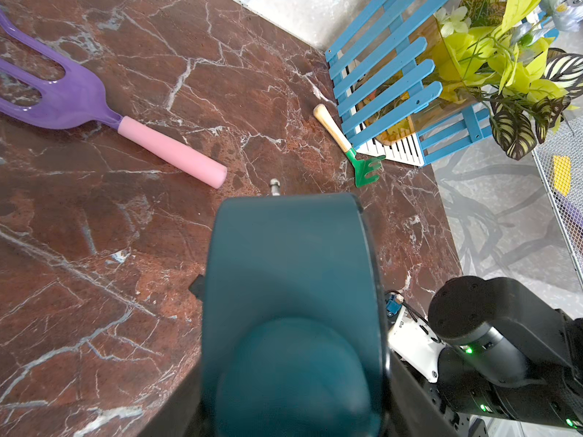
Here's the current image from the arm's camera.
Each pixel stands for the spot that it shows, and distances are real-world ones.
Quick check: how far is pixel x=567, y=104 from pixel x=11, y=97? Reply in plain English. In the real scene, pixel x=567, y=104 and pixel x=11, y=97 are separated by 58.5 centimetres, point to point.
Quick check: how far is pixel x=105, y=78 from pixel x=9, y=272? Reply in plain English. In the real scene, pixel x=105, y=78 and pixel x=9, y=272 are separated by 17.8 centimetres, point to point.
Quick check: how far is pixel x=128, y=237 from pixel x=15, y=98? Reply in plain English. In the real scene, pixel x=128, y=237 and pixel x=15, y=98 are separated by 13.1 centimetres, point to point.
